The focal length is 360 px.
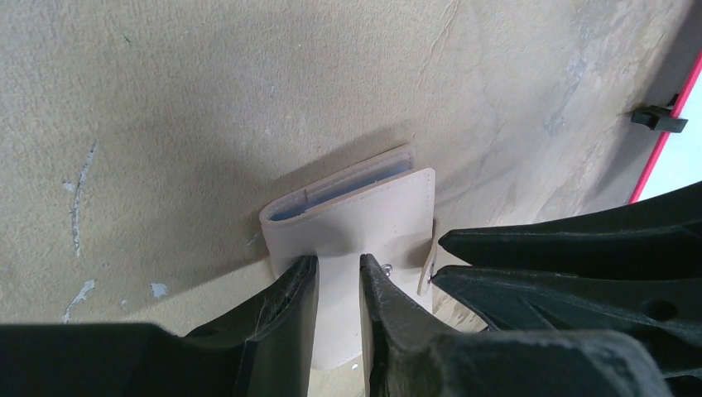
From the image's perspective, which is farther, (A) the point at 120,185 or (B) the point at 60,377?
(A) the point at 120,185

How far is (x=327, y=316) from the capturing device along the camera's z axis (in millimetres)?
176

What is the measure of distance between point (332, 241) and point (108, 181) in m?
0.084

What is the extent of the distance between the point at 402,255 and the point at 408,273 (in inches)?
0.63

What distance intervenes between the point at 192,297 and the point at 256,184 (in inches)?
2.02

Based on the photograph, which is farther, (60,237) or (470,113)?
(470,113)

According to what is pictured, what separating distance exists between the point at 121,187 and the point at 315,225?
68 mm

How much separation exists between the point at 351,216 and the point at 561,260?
0.099 metres

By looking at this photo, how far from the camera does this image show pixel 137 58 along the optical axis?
9.1 cm

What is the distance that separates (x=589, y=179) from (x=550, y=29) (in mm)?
237

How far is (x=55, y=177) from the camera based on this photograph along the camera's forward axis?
92 mm

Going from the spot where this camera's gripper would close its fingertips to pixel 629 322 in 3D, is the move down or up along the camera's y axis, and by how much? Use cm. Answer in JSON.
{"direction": "down", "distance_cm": 2.2}

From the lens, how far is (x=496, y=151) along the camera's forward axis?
22.7cm

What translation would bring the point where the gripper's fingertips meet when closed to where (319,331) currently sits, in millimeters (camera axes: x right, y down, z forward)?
(-11, 40, 30)

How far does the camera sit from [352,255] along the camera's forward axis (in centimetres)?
16.4

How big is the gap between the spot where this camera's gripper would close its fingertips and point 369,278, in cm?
3.9

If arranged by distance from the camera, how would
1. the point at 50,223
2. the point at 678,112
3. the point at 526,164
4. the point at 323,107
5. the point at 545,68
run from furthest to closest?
the point at 678,112
the point at 526,164
the point at 545,68
the point at 323,107
the point at 50,223

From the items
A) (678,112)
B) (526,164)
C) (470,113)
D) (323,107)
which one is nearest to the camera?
(323,107)

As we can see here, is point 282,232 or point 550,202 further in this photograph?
point 550,202

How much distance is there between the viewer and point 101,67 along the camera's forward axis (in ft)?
0.286

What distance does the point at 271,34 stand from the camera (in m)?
0.109

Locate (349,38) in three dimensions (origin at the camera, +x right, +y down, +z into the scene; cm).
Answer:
(-0.2, -5.8, 12.6)

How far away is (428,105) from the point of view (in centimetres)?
16.8

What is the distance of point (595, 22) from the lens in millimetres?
228

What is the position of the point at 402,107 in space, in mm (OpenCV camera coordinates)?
(21, -42, 158)

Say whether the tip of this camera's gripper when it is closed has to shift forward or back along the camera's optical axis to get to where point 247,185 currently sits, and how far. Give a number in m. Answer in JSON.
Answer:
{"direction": "back", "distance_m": 0.020}

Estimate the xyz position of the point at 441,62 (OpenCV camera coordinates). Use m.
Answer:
(0.038, -0.063, 0.159)
